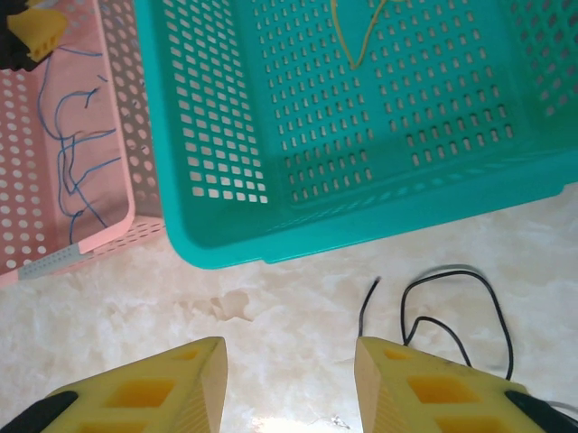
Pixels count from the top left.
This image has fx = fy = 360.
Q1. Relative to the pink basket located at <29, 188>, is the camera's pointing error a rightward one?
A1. Yes.

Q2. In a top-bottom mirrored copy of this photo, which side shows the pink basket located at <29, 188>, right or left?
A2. Left.

